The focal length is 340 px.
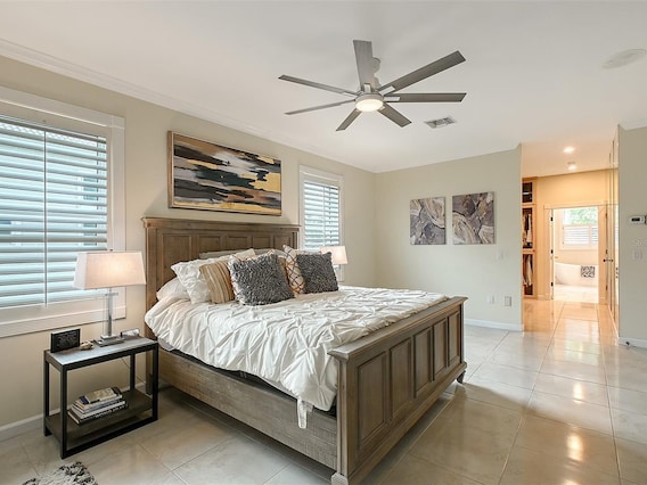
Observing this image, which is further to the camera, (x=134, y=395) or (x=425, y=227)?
(x=425, y=227)

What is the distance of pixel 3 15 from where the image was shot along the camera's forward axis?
2.00 metres

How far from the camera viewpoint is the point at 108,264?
233cm

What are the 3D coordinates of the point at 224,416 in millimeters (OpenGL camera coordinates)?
(-756, -1325, -2558)

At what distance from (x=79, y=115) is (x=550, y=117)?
4.74 metres

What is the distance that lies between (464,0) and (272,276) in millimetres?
2268

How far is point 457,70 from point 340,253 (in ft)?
8.34

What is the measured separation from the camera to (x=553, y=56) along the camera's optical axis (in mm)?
2646

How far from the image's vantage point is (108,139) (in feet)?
9.10

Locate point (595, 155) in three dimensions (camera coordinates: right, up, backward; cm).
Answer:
(448, 144, -583)

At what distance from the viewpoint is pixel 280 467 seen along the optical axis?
1987 millimetres

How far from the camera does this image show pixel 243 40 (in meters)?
2.33

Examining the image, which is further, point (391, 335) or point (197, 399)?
point (197, 399)

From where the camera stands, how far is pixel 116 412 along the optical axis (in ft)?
7.76

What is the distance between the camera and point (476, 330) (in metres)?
5.13

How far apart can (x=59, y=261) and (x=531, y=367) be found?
4.45m

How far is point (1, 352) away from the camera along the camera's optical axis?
224 centimetres

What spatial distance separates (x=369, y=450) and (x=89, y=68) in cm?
334

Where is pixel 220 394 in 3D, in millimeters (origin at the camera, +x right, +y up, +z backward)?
(-715, -1049, -2314)

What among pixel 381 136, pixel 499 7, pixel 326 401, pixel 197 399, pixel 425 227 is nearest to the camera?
pixel 326 401

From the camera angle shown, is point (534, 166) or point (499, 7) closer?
point (499, 7)

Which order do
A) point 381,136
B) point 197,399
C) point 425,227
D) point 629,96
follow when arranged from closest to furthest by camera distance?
1. point 197,399
2. point 629,96
3. point 381,136
4. point 425,227

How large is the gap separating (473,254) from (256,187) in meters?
3.59
